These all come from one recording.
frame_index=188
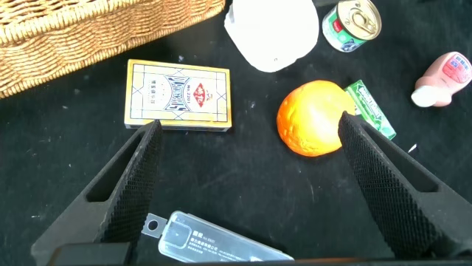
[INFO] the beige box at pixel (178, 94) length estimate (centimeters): 9.5
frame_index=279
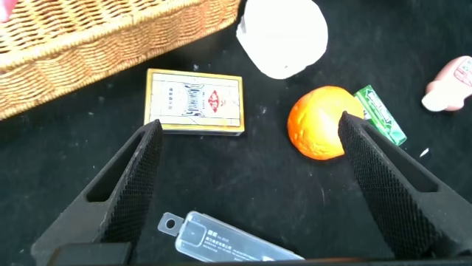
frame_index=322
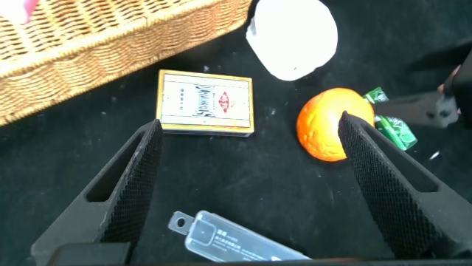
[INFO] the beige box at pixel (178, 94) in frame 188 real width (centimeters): 6.2
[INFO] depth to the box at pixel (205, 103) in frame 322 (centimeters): 23.9
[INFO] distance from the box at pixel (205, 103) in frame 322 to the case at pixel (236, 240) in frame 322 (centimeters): 13.3
